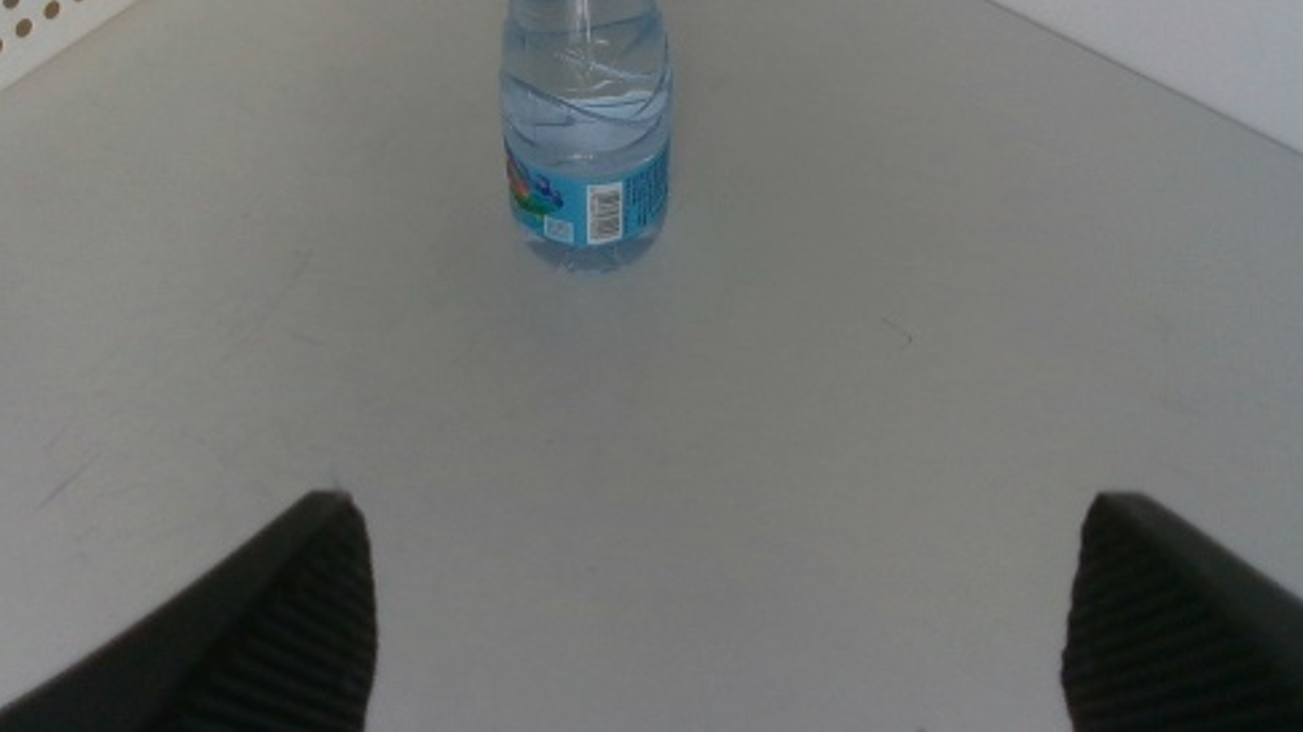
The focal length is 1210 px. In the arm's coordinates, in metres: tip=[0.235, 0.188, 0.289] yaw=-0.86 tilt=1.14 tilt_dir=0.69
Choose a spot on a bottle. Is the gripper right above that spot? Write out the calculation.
Bottle: at (585, 79)
Going straight down, the gripper lands: below the picture
Gap right in the picture ≈ -0.026 m
Gap up in the picture ≈ 0.267 m
Picture right, in the arm's axes = (cos(yaw), sin(yaw)) = (cos(-0.86), sin(-0.86)) = (0.652, -0.758)
Picture up, in the arm's axes = (-sin(yaw), cos(yaw)) = (0.758, 0.652)
Move = gap right · picture right + gap up · picture up = -0.026 · (0.652, -0.758) + 0.267 · (0.758, 0.652) = (0.185, 0.194) m
Goal = tip + move = (0.235, 0.188) + (0.185, 0.194) = (0.420, 0.382) m
Length of the move = √(0.185² + 0.194²) = 0.268 m
Lined up (within 0.02 m)? 0.268 ≥ 0.02, so no
